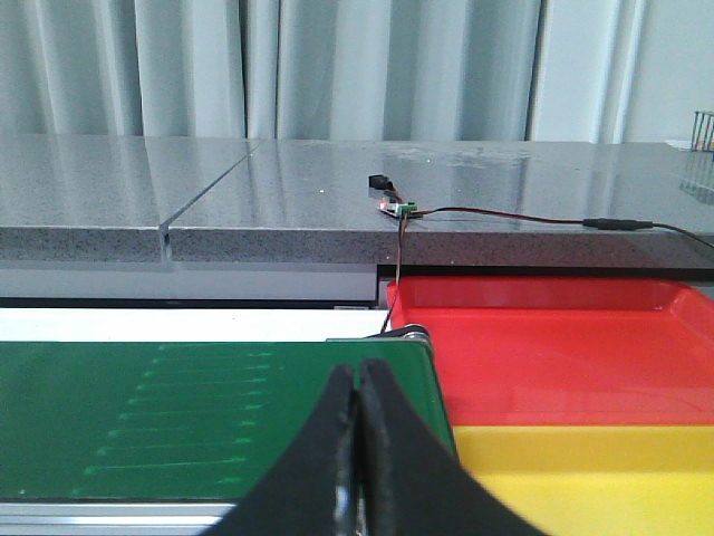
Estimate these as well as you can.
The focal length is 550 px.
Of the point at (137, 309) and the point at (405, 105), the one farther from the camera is the point at (405, 105).
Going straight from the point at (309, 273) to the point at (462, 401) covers 22.9 centimeters.
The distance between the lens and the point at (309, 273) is 60.4 centimeters.
